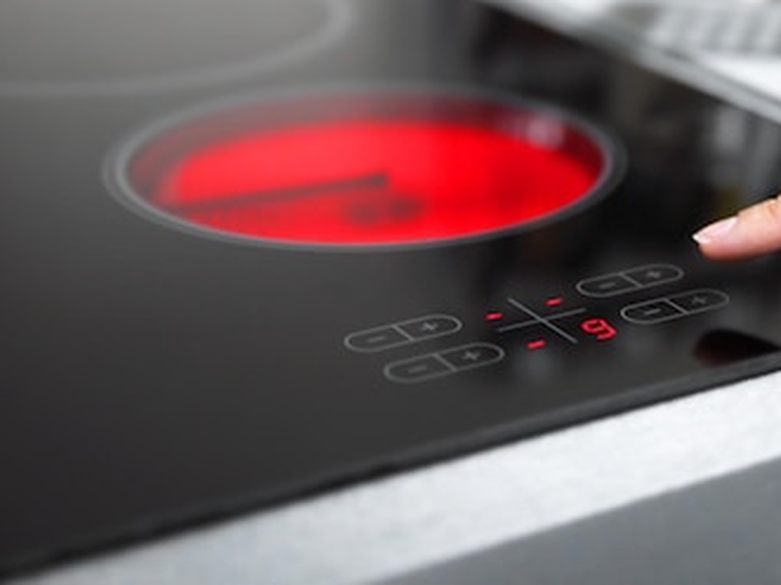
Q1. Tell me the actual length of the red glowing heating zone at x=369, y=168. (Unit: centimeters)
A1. 15.9 cm

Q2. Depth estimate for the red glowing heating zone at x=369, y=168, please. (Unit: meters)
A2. 0.842 m

